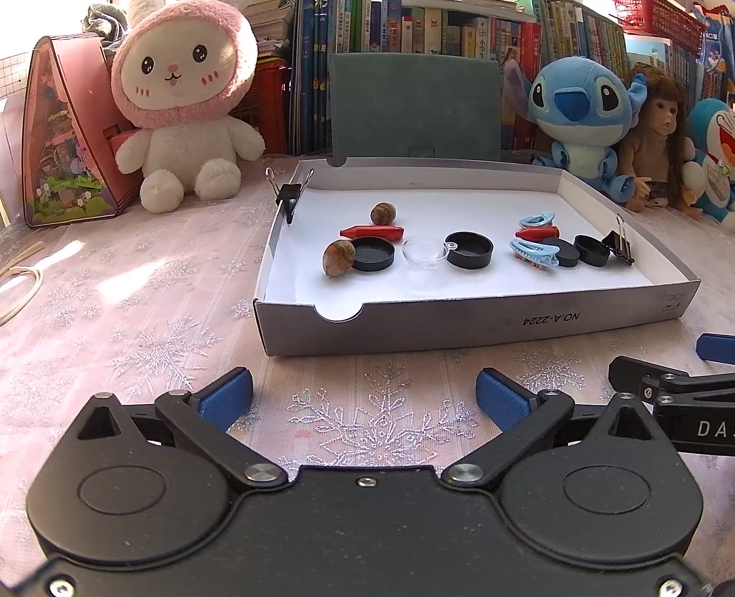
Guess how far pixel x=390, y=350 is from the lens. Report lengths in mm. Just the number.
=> 167
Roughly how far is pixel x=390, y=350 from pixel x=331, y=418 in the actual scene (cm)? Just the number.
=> 4.5
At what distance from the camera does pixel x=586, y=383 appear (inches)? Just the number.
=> 6.0
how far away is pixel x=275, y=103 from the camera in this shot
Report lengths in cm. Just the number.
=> 38.7
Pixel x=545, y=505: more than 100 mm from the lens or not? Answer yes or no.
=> no
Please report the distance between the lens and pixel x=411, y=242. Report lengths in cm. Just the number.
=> 24.7
